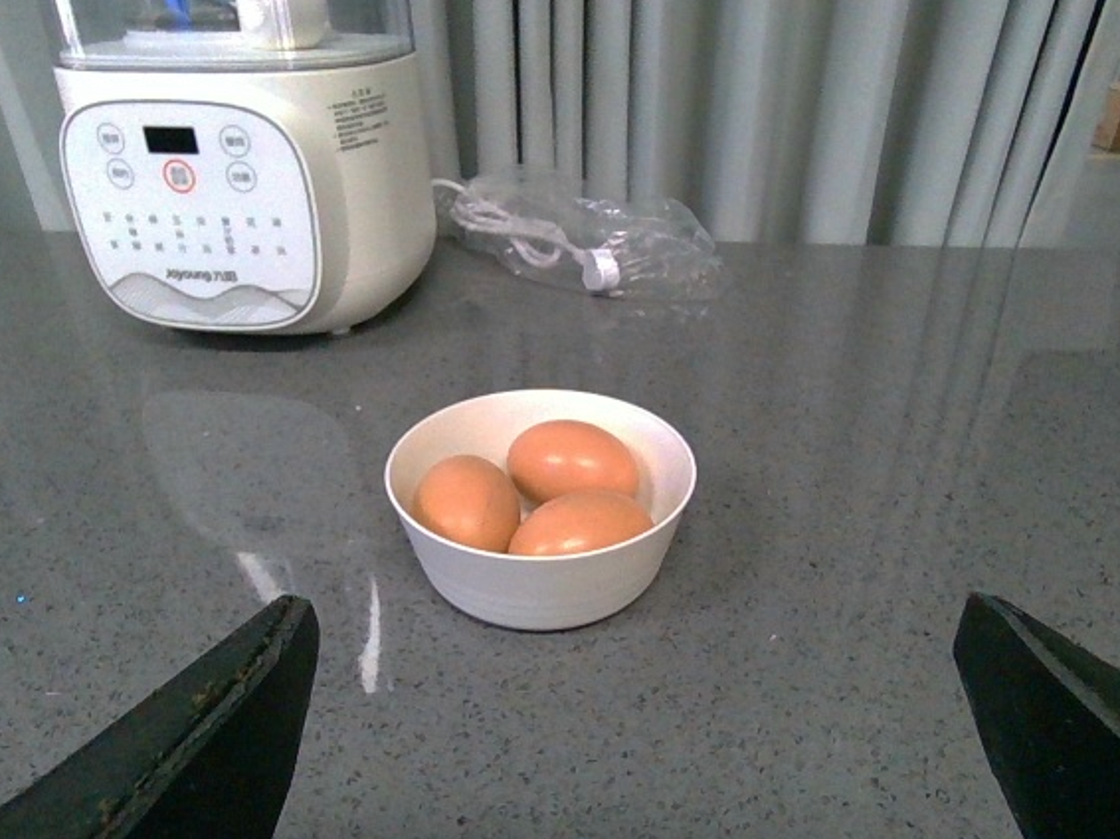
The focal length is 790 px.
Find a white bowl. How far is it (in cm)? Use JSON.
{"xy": [570, 590], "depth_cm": 26.9}
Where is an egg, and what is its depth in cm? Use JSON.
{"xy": [466, 501], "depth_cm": 29.2}
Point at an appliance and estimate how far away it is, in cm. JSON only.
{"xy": [246, 153], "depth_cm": 43.1}
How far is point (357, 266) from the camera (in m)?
0.485
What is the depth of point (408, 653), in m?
0.282
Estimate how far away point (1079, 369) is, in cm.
48.9
